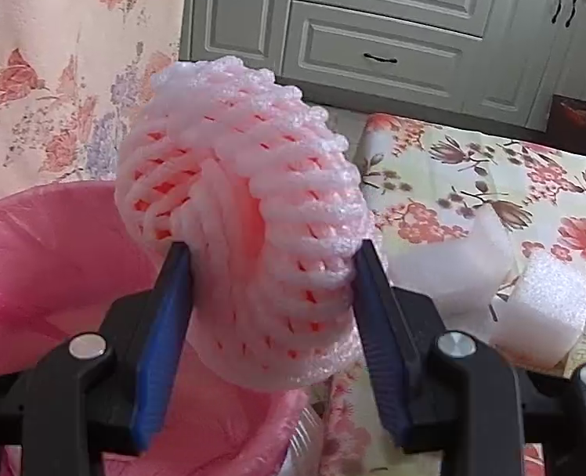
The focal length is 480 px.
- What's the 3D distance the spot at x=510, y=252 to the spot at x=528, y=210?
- The estimated distance from the spot at x=528, y=210 to the spot at x=510, y=252 is 17.4 centimetres.
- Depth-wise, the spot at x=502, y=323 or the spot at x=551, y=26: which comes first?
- In the comparison between the spot at x=502, y=323 and the spot at x=551, y=26, the closer to the camera is the spot at x=502, y=323.
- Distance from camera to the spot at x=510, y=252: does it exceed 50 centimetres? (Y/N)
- N
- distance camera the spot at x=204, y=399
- The range from the camera to the spot at x=204, y=399 is 33.1 centimetres.
